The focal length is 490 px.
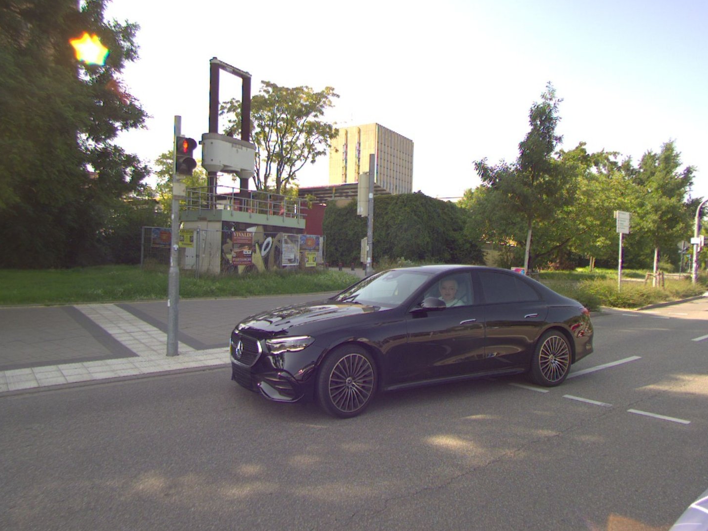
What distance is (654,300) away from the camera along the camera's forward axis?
768 inches

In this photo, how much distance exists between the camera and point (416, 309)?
523 centimetres

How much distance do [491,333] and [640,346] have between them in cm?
520

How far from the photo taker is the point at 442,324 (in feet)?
17.7

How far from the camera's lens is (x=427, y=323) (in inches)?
213

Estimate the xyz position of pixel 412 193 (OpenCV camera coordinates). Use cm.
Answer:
(450, -539, 3847)

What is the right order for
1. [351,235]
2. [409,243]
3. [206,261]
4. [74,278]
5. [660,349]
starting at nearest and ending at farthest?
[660,349] < [74,278] < [206,261] < [409,243] < [351,235]

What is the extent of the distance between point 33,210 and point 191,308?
11826 millimetres

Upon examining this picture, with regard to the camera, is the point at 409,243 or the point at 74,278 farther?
the point at 409,243

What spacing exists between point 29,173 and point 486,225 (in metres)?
27.1

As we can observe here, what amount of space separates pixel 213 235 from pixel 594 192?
24047 mm

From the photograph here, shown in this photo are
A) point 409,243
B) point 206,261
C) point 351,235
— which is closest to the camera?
point 206,261

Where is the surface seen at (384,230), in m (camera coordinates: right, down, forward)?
(2.38, -2.67, 39.27)

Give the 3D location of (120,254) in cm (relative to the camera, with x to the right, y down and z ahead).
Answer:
(-1194, -54, 2418)

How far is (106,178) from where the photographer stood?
1446 cm

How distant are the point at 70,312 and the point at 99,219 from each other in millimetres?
12087

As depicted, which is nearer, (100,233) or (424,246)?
(100,233)

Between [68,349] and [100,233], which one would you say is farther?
[100,233]

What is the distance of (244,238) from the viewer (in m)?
17.5

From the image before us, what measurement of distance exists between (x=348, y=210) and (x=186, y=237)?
993 inches

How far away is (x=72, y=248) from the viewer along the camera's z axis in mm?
21436

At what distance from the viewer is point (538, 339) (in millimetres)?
5999

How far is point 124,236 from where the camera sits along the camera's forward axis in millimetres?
24369
